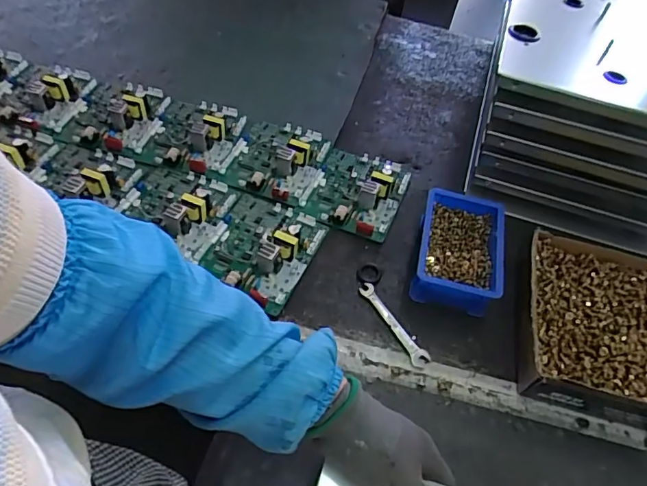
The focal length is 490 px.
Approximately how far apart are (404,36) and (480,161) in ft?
1.547

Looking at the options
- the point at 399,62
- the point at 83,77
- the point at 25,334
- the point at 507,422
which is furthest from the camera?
the point at 399,62

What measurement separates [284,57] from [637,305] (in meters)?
0.723

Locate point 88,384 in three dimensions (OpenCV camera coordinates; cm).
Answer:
(-15.8, 9.5, 33.2)

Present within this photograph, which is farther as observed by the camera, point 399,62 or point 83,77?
point 399,62

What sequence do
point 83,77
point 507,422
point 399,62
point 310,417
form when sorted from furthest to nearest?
point 399,62 → point 83,77 → point 507,422 → point 310,417

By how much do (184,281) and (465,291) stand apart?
35.0cm

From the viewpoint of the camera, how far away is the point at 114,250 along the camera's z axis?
279 mm

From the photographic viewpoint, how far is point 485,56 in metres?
1.041

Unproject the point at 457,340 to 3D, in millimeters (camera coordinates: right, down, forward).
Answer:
(161, 117, 591)

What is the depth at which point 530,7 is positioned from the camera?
3.131 feet

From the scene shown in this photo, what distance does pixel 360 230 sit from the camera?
662 millimetres

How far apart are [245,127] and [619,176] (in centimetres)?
54.0

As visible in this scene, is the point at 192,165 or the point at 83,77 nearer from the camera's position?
the point at 192,165

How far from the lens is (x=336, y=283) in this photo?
0.617 m

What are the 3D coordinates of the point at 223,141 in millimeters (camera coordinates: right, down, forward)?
(-151, -155, 749)

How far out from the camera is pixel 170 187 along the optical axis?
2.272 feet

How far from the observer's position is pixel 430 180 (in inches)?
29.89

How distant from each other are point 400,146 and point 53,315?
63.9 cm

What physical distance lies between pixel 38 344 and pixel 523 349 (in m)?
0.500

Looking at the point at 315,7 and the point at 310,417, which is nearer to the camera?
the point at 310,417

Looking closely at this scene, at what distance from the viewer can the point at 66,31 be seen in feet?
3.070

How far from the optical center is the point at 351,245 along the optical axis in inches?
25.92
